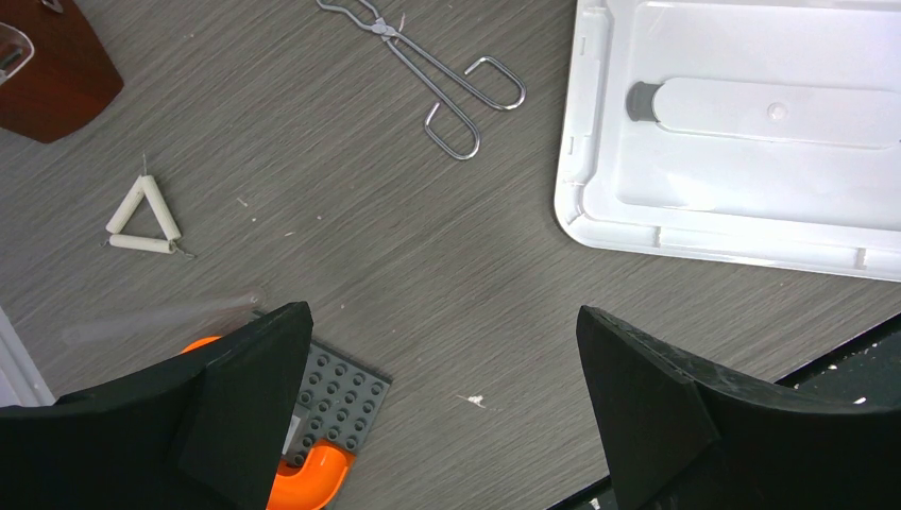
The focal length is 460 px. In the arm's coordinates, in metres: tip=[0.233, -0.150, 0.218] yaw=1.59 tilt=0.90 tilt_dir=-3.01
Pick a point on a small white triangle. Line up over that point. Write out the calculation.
Small white triangle: at (143, 218)
Spot straight below the gripper: (480, 286)
Offset right in the image ~ -0.283 m
Offset up in the image ~ 0.054 m
Image right, in the arm's axes = (cos(yaw), sin(yaw)) = (cos(1.59), sin(1.59)) = (-0.019, 1.000)
Image up, in the arm's axes = (-sin(yaw), cos(yaw)) = (-1.000, -0.019)
Move = offset right * image right + offset up * image up = -0.283 * (-0.019, 1.000) + 0.054 * (-1.000, -0.019) = (-0.049, -0.284) m
Target = tip + move = (0.233, -0.150) + (-0.049, -0.284) = (0.184, -0.434) m
Distance to move = sqrt((-0.049)**2 + (-0.284)**2) = 0.288 m
Lined up before the move (within 0.02 m)? 0.288 >= 0.02, so no
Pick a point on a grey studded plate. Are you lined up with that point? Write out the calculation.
Grey studded plate: at (341, 388)
Spot straight below the gripper: (480, 286)
Offset right in the image ~ -0.108 m
Offset up in the image ~ -0.080 m
Image right, in the arm's axes = (cos(yaw), sin(yaw)) = (cos(1.59), sin(1.59)) = (-0.019, 1.000)
Image up, in the arm's axes = (-sin(yaw), cos(yaw)) = (-1.000, -0.019)
Move = offset right * image right + offset up * image up = -0.108 * (-0.019, 1.000) + (-0.080) * (-1.000, -0.019) = (0.082, -0.106) m
Target = tip + move = (0.233, -0.150) + (0.082, -0.106) = (0.315, -0.256) m
Distance to move = sqrt(0.082**2 + (-0.106)**2) = 0.134 m
Lined up (within 0.02 m)? 0.134 >= 0.02, so no
